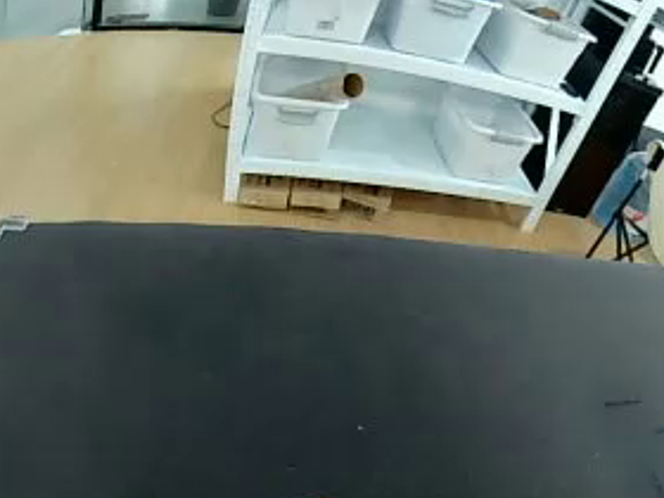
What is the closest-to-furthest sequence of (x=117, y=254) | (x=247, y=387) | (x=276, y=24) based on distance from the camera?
(x=247, y=387), (x=117, y=254), (x=276, y=24)

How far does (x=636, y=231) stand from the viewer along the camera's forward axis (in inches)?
58.47

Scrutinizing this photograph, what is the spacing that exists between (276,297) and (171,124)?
6.256 ft

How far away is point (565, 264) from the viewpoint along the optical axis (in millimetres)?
471

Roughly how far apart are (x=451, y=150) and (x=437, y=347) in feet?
4.882

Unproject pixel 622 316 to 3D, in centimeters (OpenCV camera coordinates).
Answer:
(28.0, 6.2, 42.2)

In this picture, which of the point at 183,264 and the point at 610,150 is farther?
the point at 610,150

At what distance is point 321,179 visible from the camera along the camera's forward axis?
1749mm

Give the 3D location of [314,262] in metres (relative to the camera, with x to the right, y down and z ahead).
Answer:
(-0.015, 0.010, 0.412)

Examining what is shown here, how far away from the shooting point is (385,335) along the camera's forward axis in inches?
14.28

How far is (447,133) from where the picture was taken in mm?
1790

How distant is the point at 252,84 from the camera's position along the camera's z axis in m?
1.490

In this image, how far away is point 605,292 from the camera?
0.446m

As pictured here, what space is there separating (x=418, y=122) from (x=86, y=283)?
1.751 meters

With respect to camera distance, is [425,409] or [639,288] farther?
[639,288]

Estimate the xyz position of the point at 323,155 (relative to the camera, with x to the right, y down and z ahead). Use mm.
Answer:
(-39, -309, 1658)

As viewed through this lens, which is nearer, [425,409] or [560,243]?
[425,409]

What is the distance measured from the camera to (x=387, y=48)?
1403 mm

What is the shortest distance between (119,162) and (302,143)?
78.7cm

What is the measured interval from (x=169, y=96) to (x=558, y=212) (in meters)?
1.889

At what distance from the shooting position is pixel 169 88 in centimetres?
231.6

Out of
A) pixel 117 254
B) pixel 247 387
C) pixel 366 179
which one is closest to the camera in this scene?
pixel 247 387

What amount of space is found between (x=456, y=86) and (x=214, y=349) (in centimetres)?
168.1
